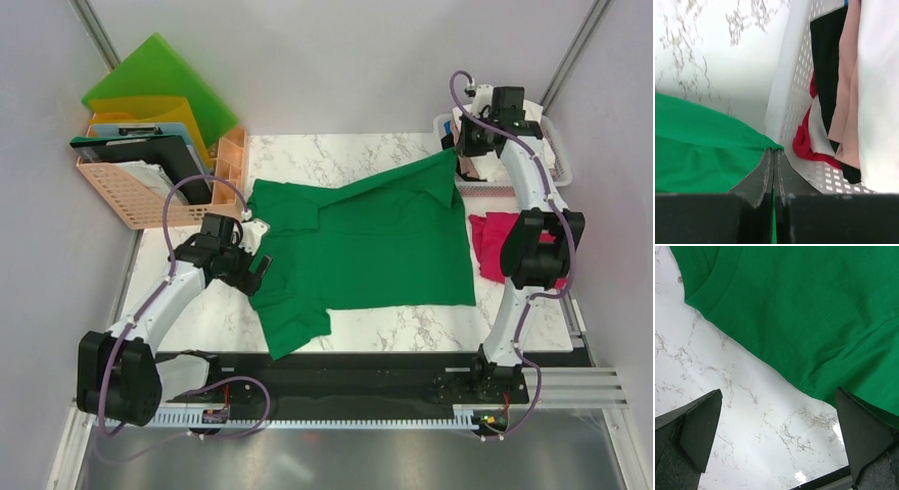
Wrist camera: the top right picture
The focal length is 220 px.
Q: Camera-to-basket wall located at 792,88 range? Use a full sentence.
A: The camera is separated from the basket wall located at 792,88 by 221 mm.
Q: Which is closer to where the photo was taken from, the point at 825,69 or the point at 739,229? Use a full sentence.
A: In the comparison between the point at 825,69 and the point at 739,229, the closer to the camera is the point at 739,229.
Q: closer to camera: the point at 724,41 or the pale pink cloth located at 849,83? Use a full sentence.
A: Of the point at 724,41 and the pale pink cloth located at 849,83, the camera is closer to the pale pink cloth located at 849,83.
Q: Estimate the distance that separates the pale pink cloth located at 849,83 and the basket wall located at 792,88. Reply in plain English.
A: Straight-line distance, the pale pink cloth located at 849,83 to the basket wall located at 792,88: 54 mm.
